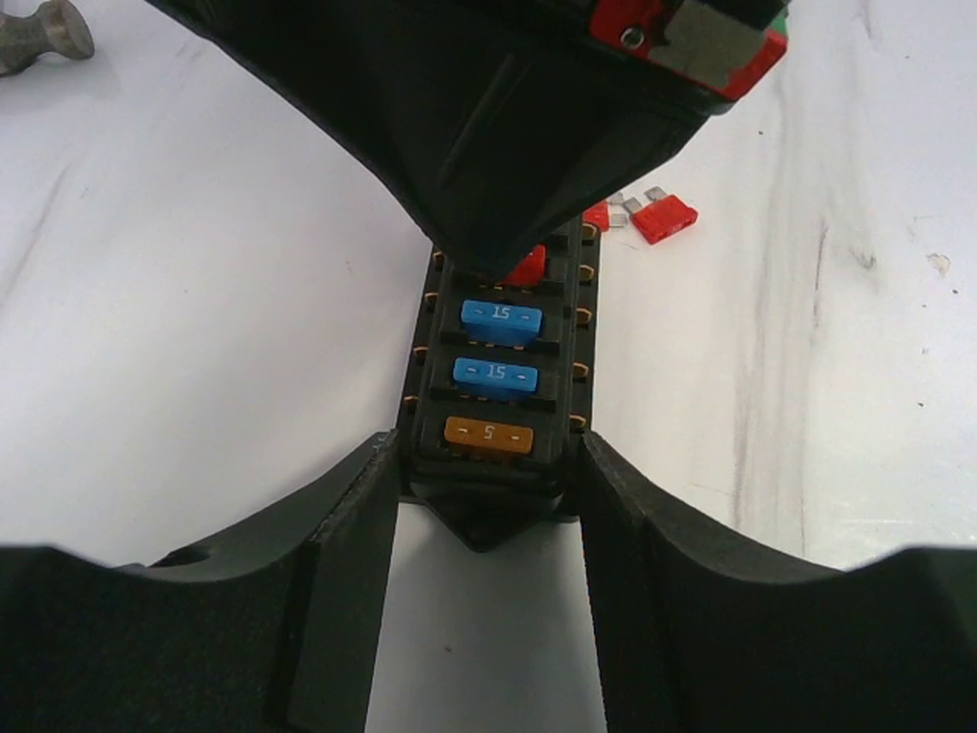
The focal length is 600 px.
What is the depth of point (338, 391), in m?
0.173
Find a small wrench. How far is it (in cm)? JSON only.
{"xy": [55, 29], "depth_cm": 22.7}
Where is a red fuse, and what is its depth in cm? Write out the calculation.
Pixel: (663, 217)
Edge pixels: (640, 230), (686, 206)
Size in the image = √((686 − 640)² + (230 − 206)²) = 52 px
Physical size ≈ 1.7 cm
Depth = focal length × physical size ÷ size in the image = 600 × 1.7 ÷ 52 = 19.6 cm
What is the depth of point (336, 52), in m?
0.091
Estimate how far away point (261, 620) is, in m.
0.062
